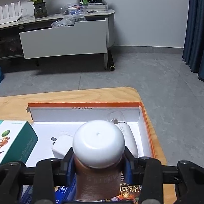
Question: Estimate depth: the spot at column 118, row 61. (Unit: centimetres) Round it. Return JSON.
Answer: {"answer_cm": 154}

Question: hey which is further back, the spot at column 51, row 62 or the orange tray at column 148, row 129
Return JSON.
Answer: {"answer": "spot at column 51, row 62"}

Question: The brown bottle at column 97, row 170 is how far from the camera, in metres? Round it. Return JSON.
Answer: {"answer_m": 0.10}

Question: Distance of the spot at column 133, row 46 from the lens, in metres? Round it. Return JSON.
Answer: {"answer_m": 1.67}

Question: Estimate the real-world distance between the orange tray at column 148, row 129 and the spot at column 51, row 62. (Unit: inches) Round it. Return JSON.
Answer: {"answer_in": 56}

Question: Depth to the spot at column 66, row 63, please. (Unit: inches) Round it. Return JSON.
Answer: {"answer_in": 60}

